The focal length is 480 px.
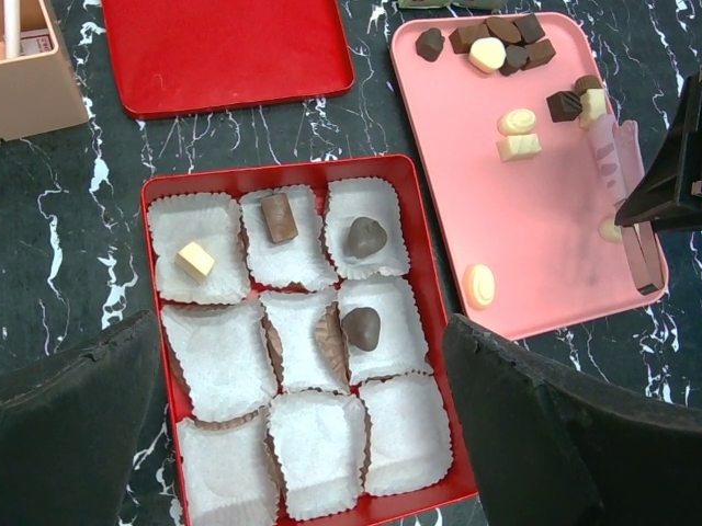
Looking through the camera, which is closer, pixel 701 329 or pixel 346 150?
pixel 346 150

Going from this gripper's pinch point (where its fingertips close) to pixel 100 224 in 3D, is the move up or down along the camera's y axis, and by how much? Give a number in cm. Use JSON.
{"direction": "up", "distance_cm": 4.9}

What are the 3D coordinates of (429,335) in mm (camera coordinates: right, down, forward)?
(60, 57, 376)

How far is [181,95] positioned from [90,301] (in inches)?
7.14

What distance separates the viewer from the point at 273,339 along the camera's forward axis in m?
0.340

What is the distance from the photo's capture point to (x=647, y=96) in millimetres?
537

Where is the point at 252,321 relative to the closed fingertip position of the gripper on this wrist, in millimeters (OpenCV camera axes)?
(-59, 25, 206)

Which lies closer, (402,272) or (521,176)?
(402,272)

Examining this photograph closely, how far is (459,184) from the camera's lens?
17.34 inches

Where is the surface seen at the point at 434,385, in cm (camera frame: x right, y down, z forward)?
(6.4, 9.5, 37.5)

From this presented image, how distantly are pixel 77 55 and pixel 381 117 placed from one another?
10.26 inches

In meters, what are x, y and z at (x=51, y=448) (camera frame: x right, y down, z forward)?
(-0.054, 0.034, 0.080)

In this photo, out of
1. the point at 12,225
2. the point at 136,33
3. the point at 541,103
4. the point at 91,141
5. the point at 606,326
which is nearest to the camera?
the point at 12,225

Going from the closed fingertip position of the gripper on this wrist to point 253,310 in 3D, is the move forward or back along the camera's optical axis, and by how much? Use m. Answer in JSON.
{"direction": "forward", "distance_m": 0.207}

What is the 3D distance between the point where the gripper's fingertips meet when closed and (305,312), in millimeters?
219

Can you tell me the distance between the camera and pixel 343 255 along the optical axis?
1.240 feet

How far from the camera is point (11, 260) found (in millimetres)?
320

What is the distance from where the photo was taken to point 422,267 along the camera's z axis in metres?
0.371

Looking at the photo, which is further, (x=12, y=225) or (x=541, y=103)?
(x=541, y=103)

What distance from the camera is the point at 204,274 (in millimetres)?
333

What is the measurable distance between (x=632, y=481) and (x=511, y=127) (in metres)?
0.437

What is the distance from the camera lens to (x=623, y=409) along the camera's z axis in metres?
0.078

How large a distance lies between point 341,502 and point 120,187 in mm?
290

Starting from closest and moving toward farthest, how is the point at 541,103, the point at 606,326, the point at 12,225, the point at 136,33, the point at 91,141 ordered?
the point at 12,225 → the point at 91,141 → the point at 136,33 → the point at 606,326 → the point at 541,103

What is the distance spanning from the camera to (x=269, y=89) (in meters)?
0.404

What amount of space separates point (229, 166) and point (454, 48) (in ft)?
0.826

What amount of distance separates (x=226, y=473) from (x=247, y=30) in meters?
0.364
